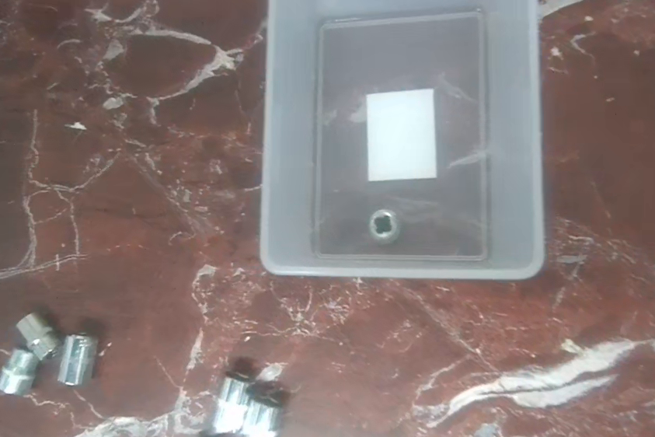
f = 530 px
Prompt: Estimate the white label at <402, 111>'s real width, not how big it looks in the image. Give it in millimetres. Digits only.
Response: 36

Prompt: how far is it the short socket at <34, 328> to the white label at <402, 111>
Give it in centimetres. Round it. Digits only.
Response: 24

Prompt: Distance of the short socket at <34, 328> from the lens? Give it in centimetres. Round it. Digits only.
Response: 30

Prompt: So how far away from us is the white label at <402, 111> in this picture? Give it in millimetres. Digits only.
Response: 284

